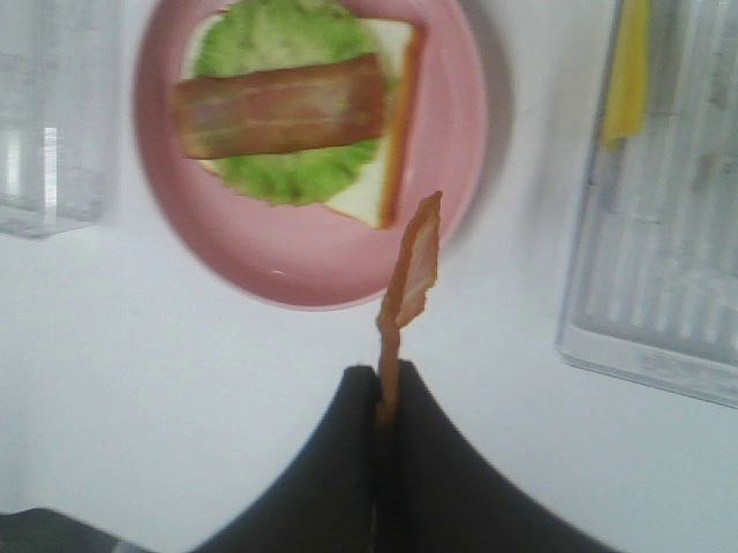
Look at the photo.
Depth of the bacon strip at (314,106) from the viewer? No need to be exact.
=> The bacon strip at (314,106) has a depth from the camera of 30 centimeters.
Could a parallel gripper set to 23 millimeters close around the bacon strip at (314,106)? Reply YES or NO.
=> NO
